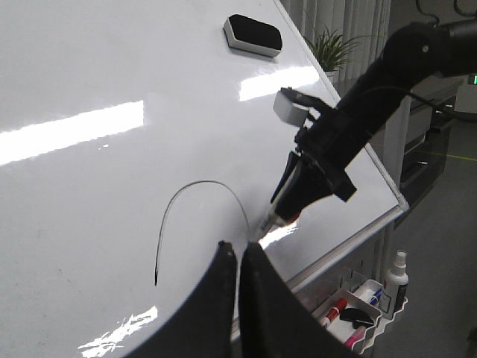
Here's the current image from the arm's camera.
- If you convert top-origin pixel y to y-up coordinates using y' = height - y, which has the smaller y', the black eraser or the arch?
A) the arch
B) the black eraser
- A) the arch
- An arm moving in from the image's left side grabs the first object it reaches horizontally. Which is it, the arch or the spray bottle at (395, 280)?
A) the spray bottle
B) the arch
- B) the arch
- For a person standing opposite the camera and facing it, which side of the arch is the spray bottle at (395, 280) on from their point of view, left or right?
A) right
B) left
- B) left
